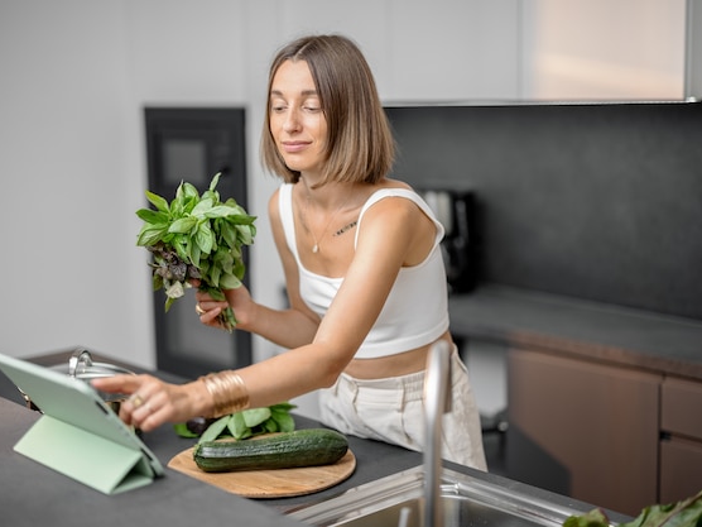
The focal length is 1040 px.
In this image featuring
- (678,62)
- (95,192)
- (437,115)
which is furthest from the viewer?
(95,192)

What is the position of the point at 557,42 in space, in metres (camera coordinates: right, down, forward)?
(0.61, -0.65, 3.05)

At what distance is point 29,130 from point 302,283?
2.68 metres

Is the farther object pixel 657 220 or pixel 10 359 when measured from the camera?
pixel 657 220

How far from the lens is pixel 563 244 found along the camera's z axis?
3.70 metres

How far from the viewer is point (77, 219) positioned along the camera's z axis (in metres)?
4.74

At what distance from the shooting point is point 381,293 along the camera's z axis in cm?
187

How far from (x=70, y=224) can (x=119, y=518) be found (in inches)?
145

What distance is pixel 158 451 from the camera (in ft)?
6.56

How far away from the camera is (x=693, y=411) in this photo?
2860mm

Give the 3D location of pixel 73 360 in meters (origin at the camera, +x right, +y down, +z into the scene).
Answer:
(-0.48, 0.17, 1.78)

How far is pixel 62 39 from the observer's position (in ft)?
15.3

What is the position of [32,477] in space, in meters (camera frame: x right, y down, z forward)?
(-0.42, 0.28, 1.35)

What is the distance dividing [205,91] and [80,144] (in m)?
0.77

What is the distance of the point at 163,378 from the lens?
2.53m

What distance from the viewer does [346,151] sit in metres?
2.04

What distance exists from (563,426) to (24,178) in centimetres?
264

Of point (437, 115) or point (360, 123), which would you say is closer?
point (360, 123)

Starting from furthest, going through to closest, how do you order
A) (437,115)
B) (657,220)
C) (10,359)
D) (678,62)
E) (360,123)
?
(437,115), (657,220), (678,62), (360,123), (10,359)

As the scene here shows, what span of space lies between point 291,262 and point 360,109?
47 cm

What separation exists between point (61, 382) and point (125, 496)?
163mm

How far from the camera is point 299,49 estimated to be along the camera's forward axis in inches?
79.8

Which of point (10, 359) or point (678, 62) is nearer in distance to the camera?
point (10, 359)
